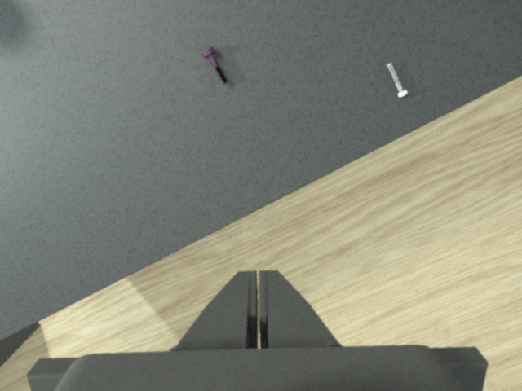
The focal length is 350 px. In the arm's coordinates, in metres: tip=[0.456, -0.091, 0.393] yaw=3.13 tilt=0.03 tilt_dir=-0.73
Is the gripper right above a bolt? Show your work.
Bolt: pixel (214, 63)
Going straight down, the gripper lands at: (265, 150)
Gap right in the image: about -0.051 m
Gap up in the image: about 0.097 m
Image right, in the arm's axes = (cos(yaw), sin(yaw)) = (cos(3.13), sin(3.13)) = (-1.000, 0.012)
Image up, in the arm's axes = (-sin(yaw), cos(yaw)) = (-0.012, -1.000)
Move = gap right * image right + gap up * image up = -0.051 * (-1.000, 0.012) + 0.097 * (-0.012, -1.000) = (0.050, -0.098) m
Target = tip + move = (0.456, -0.091) + (0.050, -0.098) = (0.506, -0.189) m
Length of the move = sqrt(0.050^2 + (-0.098)^2) = 0.110 m
Lined up (within 0.02 m)? 0.110 >= 0.02, so no
